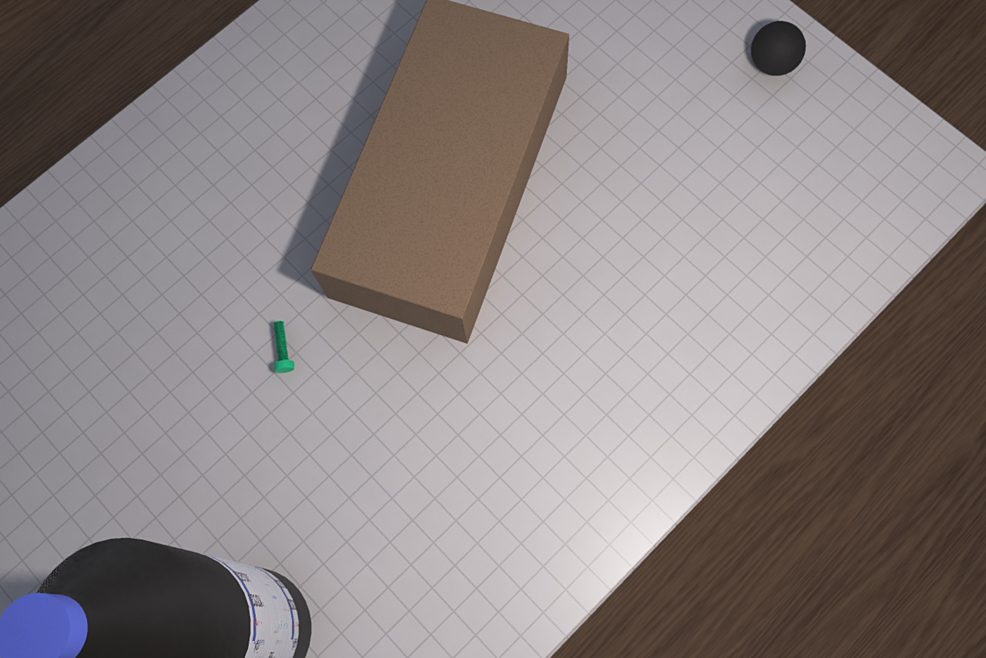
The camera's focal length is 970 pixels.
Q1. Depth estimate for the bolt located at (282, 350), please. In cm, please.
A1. 73.0

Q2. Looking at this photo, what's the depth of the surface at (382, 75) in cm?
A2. 81.0

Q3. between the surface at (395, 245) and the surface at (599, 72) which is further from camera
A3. surface at (599, 72)

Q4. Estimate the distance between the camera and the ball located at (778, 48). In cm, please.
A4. 76.0

